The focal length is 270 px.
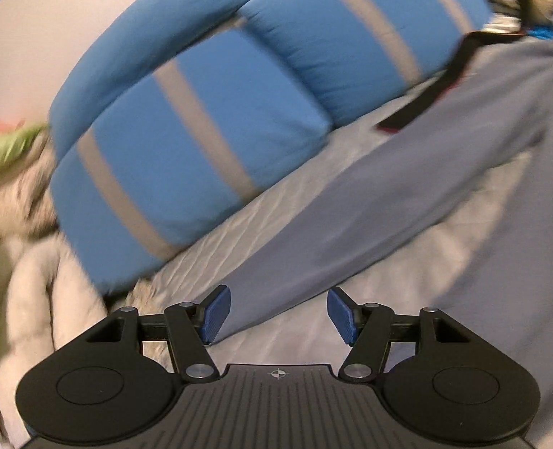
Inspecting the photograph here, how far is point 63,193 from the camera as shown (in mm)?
429

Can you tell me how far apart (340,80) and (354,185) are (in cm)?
23.7

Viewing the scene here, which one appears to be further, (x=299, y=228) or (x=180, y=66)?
(x=180, y=66)

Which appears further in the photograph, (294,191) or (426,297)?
(294,191)

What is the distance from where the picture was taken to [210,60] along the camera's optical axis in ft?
1.367

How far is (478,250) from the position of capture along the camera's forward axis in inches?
7.32

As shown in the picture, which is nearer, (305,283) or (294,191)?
(305,283)

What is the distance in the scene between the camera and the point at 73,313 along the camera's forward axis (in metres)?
0.364

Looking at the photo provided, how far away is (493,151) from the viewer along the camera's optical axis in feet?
0.723

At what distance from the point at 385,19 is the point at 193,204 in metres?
0.512

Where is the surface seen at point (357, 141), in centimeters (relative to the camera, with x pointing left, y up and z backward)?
(-13.2, 13.6, -40.8)

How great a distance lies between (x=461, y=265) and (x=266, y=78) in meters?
0.424

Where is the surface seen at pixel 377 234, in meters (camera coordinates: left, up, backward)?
(-0.102, -0.010, -0.254)

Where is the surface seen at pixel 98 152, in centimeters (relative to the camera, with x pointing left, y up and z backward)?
(34.5, 14.1, -41.8)

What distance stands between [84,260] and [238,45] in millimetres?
529

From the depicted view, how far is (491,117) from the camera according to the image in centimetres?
26.8

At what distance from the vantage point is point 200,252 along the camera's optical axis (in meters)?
0.480

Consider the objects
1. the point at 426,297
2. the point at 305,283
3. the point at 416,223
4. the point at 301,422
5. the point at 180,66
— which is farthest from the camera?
the point at 180,66

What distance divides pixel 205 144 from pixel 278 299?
0.293 metres

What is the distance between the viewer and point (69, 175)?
423mm

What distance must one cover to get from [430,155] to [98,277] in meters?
0.619

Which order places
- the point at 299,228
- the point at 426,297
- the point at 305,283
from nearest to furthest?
1. the point at 426,297
2. the point at 305,283
3. the point at 299,228

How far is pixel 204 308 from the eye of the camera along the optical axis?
0.331 feet
